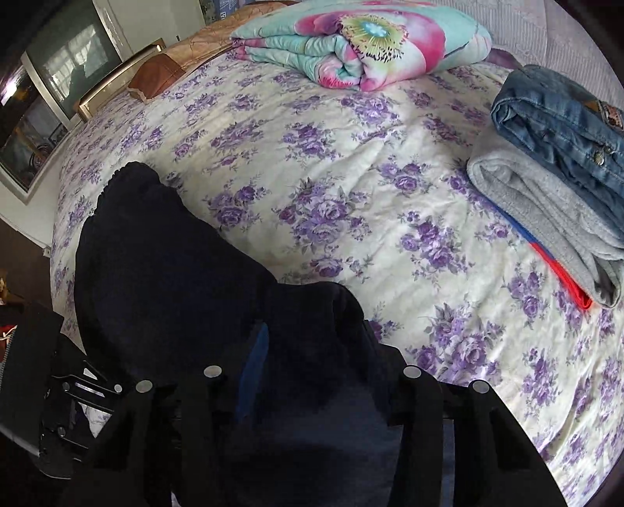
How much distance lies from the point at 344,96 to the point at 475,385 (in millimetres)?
313

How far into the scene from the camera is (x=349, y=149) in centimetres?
22.2

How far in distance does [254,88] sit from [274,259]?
0.30 metres

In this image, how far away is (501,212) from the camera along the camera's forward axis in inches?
7.10

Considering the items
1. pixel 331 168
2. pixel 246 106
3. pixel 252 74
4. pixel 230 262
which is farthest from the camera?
pixel 252 74

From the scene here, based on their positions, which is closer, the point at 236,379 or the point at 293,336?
the point at 236,379

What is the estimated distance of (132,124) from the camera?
1.094 ft

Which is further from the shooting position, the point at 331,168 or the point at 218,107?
the point at 218,107

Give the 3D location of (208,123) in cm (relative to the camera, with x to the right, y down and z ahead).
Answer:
(-14.9, -20.2, 27.3)

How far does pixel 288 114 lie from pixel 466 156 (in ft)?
0.70

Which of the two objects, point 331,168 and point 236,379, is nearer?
point 236,379

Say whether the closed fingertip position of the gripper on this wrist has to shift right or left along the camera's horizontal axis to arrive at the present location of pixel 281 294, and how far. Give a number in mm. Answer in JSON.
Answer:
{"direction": "left", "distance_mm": 21}

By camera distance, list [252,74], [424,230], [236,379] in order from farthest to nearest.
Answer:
[252,74] > [424,230] > [236,379]

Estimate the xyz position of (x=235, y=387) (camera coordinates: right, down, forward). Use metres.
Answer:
(-0.026, 0.041, 0.071)

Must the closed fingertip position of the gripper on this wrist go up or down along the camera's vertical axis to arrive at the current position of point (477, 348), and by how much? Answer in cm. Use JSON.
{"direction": "down", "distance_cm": 2.5}

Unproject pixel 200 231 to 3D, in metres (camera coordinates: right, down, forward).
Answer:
(-0.082, -0.025, 0.161)

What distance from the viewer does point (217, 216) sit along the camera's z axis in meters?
0.20

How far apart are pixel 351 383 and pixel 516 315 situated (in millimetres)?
150

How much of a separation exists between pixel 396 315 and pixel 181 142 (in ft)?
1.11

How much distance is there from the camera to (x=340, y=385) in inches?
4.92

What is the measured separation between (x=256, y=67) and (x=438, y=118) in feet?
1.12

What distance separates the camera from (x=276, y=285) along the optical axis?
158 millimetres

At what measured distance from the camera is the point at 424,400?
60mm

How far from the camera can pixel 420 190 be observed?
0.653ft

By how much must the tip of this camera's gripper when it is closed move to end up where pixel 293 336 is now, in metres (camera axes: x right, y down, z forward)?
(-0.013, 0.005, 0.007)

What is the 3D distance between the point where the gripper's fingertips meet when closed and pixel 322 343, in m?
0.01

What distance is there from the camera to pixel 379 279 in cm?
17.5
